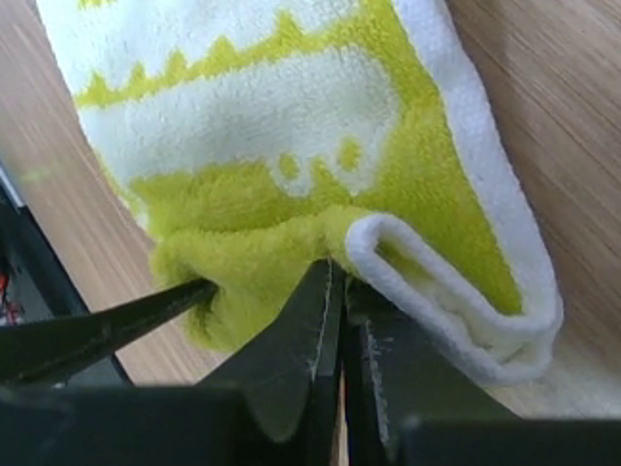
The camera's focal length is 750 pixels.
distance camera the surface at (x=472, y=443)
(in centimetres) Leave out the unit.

3.4

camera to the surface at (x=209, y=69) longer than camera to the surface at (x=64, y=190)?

no

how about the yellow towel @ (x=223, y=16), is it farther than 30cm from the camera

no

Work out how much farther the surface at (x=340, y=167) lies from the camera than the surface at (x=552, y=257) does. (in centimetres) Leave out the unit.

2.3

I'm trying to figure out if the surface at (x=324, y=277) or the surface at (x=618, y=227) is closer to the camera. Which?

surface at (x=618, y=227)

